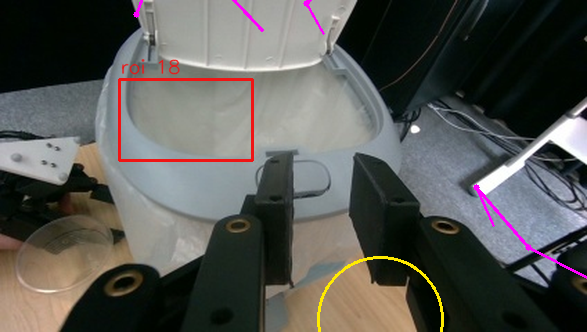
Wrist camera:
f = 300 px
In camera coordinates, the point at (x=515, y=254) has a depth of 125.5 cm.
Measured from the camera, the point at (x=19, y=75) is 101.6 cm away.
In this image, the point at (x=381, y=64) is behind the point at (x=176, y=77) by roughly 121.5 cm.
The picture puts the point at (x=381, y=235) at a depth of 7.7 cm.
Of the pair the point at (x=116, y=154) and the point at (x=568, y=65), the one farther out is the point at (x=568, y=65).
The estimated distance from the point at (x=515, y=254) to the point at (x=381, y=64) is 103.5 cm.
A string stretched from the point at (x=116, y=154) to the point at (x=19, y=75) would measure 123.7 cm.
